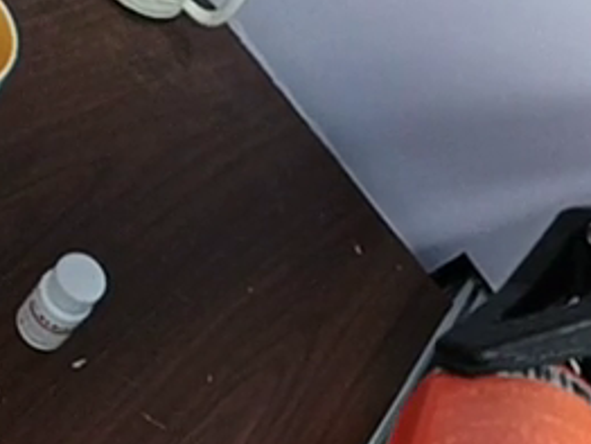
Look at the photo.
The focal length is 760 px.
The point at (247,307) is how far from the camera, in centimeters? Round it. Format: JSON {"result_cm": 55}
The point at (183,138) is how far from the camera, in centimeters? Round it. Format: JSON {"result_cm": 60}
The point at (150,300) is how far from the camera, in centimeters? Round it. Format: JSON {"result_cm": 49}
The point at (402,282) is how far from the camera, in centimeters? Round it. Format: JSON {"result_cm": 69}
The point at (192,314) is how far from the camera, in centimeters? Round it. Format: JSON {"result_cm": 51}
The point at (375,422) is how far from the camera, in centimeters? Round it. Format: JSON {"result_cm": 57}
